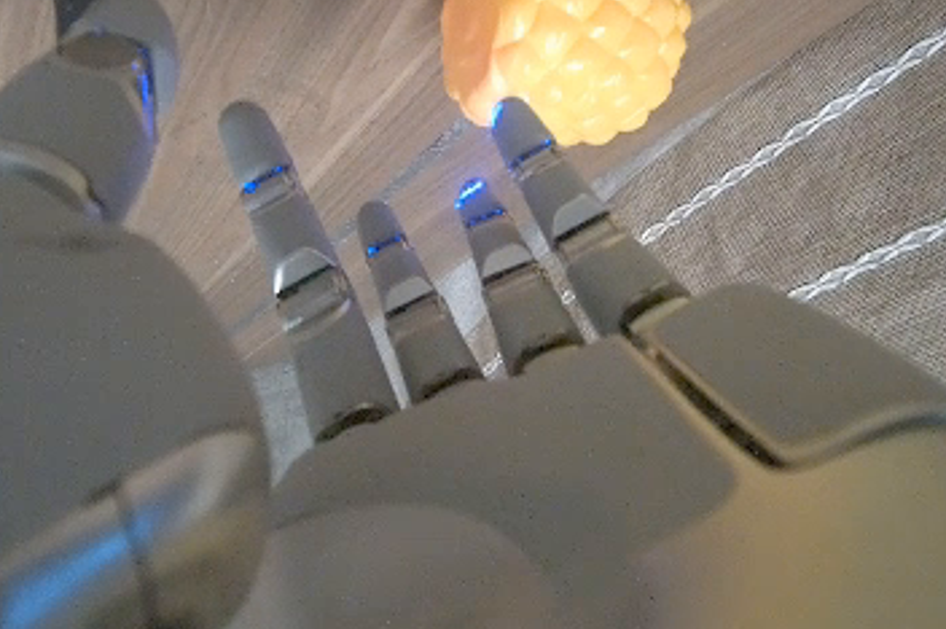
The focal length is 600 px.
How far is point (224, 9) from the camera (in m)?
0.234
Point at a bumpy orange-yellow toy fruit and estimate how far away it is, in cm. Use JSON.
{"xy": [565, 9], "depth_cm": 21.0}
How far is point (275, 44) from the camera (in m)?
0.262
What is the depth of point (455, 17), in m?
0.238
